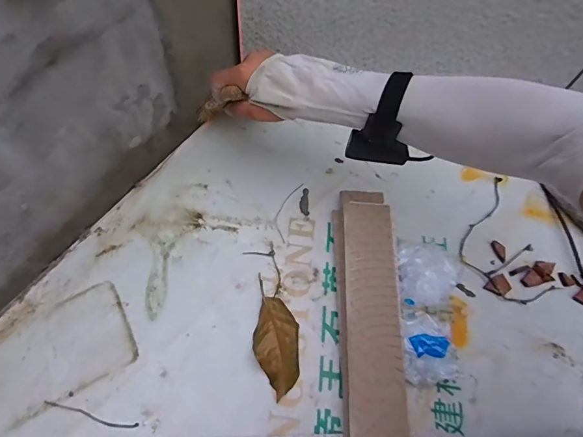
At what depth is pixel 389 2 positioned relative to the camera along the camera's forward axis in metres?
0.522

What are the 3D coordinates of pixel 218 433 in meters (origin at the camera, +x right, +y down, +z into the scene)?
(-0.082, 0.239, 0.438)

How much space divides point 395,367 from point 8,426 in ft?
1.466

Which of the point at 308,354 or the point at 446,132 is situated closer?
the point at 446,132

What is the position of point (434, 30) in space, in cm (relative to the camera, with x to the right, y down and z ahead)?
(18.9, -25.1, 55.0)

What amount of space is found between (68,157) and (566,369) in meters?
0.639

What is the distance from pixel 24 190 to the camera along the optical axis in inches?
16.48

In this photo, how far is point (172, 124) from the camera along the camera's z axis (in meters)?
0.574

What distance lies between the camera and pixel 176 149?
0.611 meters

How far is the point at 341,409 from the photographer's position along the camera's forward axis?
0.465m

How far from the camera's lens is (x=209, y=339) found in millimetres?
487

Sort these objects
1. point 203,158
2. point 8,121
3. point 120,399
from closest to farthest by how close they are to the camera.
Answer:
point 8,121 → point 120,399 → point 203,158

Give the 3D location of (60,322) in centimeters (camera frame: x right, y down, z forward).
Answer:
(-29.5, 13.3, 48.3)

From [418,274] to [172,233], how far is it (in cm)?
33.4

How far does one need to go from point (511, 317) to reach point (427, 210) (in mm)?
172

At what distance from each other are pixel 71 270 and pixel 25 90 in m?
0.255

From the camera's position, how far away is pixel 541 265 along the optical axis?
55.6 cm

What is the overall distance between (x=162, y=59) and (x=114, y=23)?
0.283 feet

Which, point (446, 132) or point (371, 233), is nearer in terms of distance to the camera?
point (446, 132)

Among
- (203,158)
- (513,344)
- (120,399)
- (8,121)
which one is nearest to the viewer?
(8,121)

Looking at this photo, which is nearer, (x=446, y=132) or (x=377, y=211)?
(x=446, y=132)

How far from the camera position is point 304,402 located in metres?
0.466

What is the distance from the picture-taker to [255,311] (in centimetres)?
50.7
